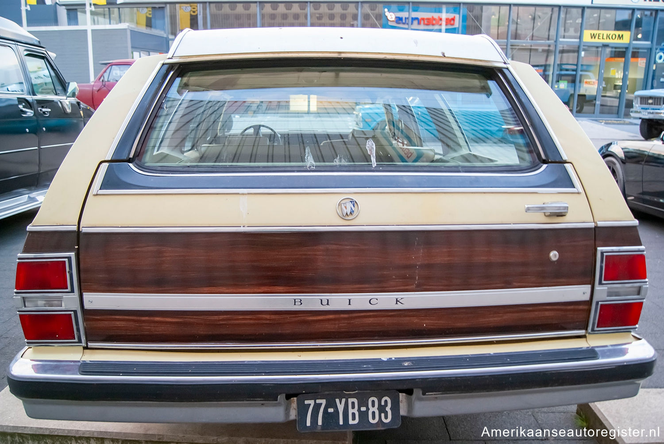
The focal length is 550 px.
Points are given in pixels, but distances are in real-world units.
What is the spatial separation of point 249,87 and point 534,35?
19337 millimetres

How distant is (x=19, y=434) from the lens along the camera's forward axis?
8.05ft

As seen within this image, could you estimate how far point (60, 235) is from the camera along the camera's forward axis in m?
1.85

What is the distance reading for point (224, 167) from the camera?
80.4 inches

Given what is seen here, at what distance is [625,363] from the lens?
193cm

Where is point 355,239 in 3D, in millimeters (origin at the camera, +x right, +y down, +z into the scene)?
(80, 58, 1849)

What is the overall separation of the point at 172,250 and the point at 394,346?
2.74ft

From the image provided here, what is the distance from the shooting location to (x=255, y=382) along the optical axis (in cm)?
178

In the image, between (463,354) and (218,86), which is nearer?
(463,354)

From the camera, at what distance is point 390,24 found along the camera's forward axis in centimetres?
1881

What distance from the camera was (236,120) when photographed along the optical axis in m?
2.32

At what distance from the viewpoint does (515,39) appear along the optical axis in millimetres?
19188

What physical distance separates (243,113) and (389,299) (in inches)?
41.0

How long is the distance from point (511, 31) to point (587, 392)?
19491 millimetres

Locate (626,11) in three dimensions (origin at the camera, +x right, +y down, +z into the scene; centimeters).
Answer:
(1022, -733, 1898)

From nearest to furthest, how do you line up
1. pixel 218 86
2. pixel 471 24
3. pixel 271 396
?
pixel 271 396
pixel 218 86
pixel 471 24

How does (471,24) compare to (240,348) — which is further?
(471,24)

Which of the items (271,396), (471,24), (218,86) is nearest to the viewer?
(271,396)

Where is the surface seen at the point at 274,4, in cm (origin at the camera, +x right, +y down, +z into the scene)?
(-206, -774, 1944)

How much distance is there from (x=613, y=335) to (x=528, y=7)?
1965 cm

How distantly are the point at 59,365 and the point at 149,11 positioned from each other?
21.3 metres

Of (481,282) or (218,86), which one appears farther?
(218,86)

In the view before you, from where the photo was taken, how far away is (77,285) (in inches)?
73.0
